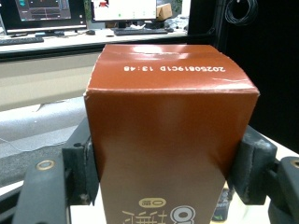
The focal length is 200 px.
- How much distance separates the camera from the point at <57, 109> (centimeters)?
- 209.0cm
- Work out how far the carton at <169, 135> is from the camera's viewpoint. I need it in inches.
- 2.8in
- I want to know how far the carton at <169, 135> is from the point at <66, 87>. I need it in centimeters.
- 159.1cm
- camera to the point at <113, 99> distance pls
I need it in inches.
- 2.4in
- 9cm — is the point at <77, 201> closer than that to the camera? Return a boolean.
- True
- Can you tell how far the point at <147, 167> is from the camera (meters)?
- 0.079m
